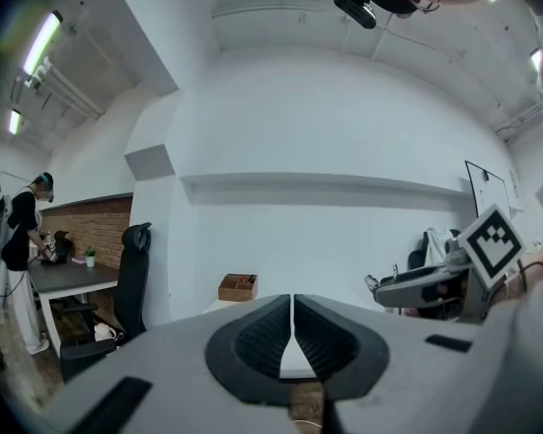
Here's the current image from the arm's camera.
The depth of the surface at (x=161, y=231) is eighty-one centimetres.
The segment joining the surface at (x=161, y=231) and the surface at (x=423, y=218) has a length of one hundred eighty-eight centimetres.
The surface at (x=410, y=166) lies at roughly seventy-four centimetres from the camera.
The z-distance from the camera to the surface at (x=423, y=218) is eighty-four centimetres.
